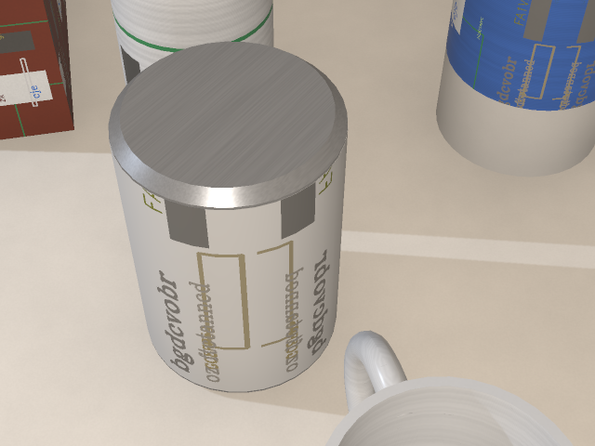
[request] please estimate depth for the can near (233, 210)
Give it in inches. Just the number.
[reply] 10.5
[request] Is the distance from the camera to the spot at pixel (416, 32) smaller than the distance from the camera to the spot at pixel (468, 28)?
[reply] No.
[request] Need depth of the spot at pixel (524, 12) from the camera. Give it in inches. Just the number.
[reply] 14.1
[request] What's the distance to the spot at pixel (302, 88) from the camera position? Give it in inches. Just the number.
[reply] 11.6
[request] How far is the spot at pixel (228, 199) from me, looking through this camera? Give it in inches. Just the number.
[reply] 10.5
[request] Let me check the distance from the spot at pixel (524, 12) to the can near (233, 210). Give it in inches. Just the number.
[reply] 6.3
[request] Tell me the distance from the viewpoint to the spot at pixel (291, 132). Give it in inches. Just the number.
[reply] 11.1
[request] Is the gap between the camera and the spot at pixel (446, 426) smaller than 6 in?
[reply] No.
